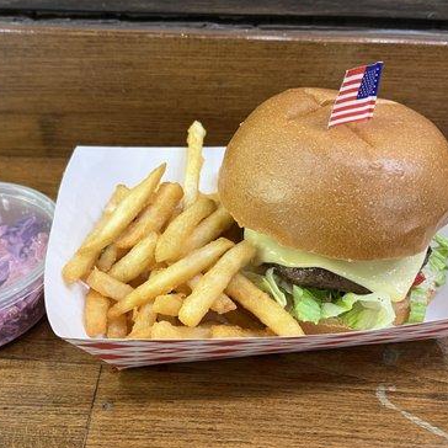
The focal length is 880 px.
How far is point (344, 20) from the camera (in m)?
0.530
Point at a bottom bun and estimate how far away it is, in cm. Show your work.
Pixel: (342, 328)
Edges: (303, 331), (431, 298)
Size in pixels = √((431 - 303)² + (331 - 298)²) = 132 px
Physical size ≈ 6.1 cm
Distance = focal length × physical size / size in pixels = 880 × 6.1 / 132 = 40.7 cm
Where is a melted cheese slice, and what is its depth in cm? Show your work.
Pixel: (352, 270)
Edges: (244, 235), (414, 280)
Size in pixels = √((414 - 244)² + (280 - 235)²) = 176 px
Physical size ≈ 8.1 cm
Distance = focal length × physical size / size in pixels = 880 × 8.1 / 176 = 40.5 cm
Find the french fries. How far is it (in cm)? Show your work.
Pixel: (172, 265)
Edges: (96, 223), (303, 334)
Size in pixels = √((303 - 96)² + (334 - 223)²) = 235 px
Physical size ≈ 10.8 cm
Distance = focal length × physical size / size in pixels = 880 × 10.8 / 235 = 40.4 cm
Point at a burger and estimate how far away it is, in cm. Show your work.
Pixel: (342, 208)
Edges: (256, 110), (424, 316)
Size in pixels = √((424 - 256)² + (316 - 110)²) = 266 px
Physical size ≈ 11.9 cm
Distance = focal length × physical size / size in pixels = 880 × 11.9 / 266 = 39.4 cm
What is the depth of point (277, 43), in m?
0.519
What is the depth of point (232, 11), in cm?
52.4
